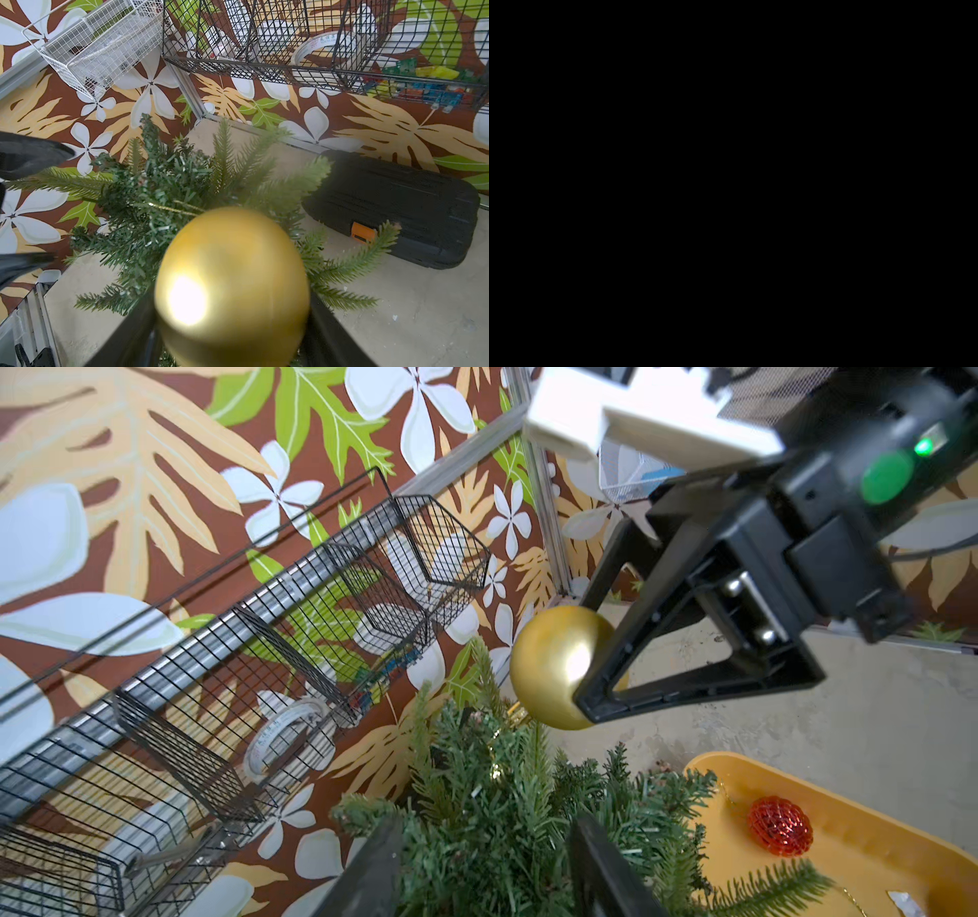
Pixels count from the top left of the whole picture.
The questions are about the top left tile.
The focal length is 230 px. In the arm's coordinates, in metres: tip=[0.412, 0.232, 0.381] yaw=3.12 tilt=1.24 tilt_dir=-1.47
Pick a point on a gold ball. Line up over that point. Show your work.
Gold ball: pixel (232, 285)
Going straight down, the gripper lands at: (230, 294)
Gap right in the image: about 0.012 m
Gap up in the image: about -0.007 m (as if seen from straight overhead; perspective puts the point's pixel above the landing spot)
Image right, in the arm's axes = (cos(yaw), sin(yaw)) = (cos(3.12), sin(3.12)) = (-1.000, 0.022)
Image up, in the arm's axes = (-sin(yaw), cos(yaw)) = (-0.022, -1.000)
Move = gap right * image right + gap up * image up = 0.012 * (-1.000, 0.022) + (-0.007) * (-0.022, -1.000) = (-0.012, 0.007) m
New position = tip + move = (0.412, 0.232) + (-0.012, 0.007) = (0.400, 0.239) m
Length of the move = sqrt((-0.012)^2 + 0.007^2) = 0.014 m
Lined up before the move (within 0.02 m)? 0.014 < 0.02, so yes
